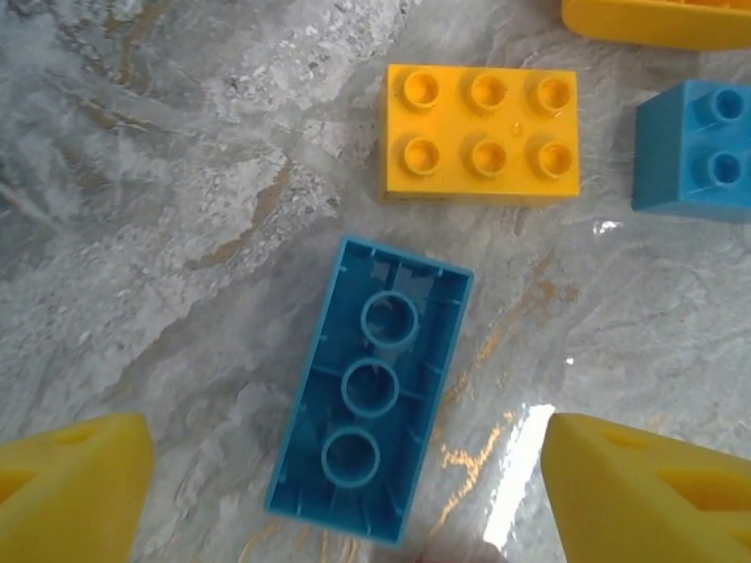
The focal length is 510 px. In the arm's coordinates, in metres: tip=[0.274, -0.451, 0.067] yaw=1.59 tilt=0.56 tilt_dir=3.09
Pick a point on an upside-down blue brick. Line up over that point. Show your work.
Upside-down blue brick: at (372, 393)
Going straight down, the gripper lands at: (342, 416)
Offset right in the image ≈ 0.007 m
Offset up in the image ≈ 0.004 m
Image right, in the arm's axes = (cos(yaw), sin(yaw)) = (cos(1.59), sin(1.59)) = (-0.019, 1.000)
Image up, in the arm's axes = (-sin(yaw), cos(yaw)) = (-1.000, -0.019)
Move = offset right * image right + offset up * image up = 0.007 * (-0.019, 1.000) + 0.004 * (-1.000, -0.019) = (-0.004, 0.007) m
Goal = tip + move = (0.274, -0.451) + (-0.004, 0.007) = (0.270, -0.444) m
Distance to move = sqrt((-0.004)^2 + 0.007^2) = 0.008 m
Lined up already (within 0.02 m)? 0.008 < 0.02, so yes
